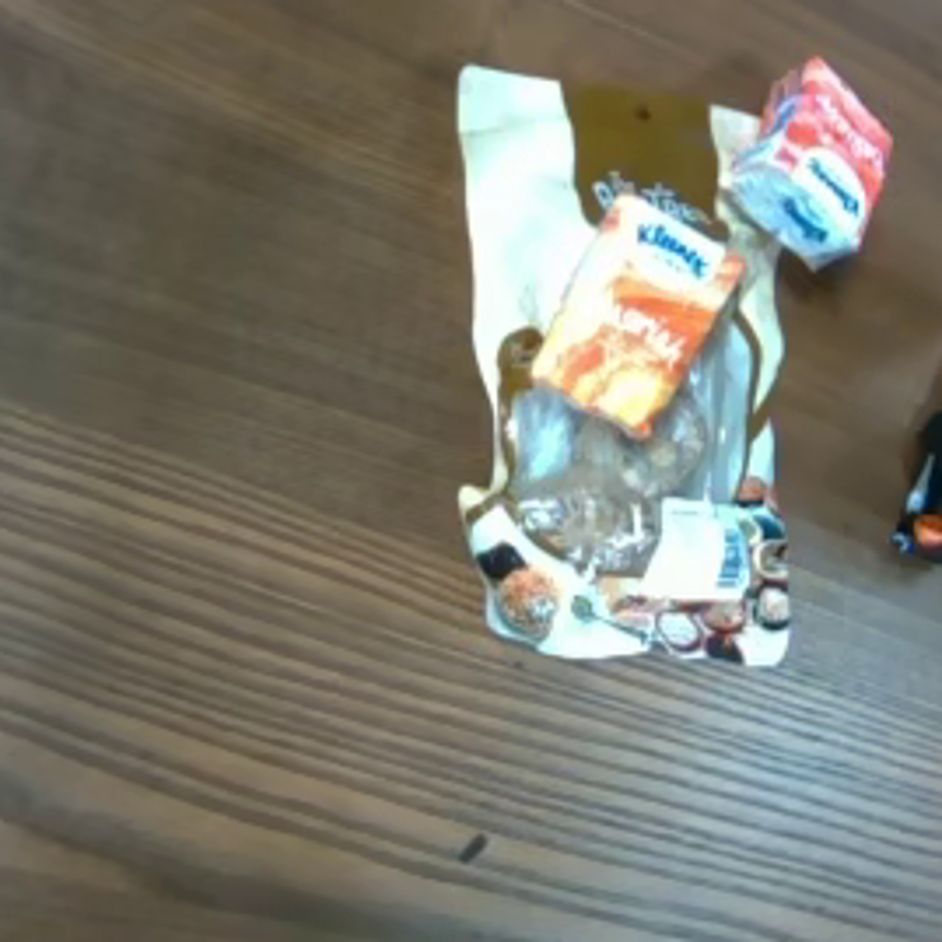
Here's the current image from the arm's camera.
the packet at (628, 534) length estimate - 0.224 meters
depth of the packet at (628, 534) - 0.434 meters
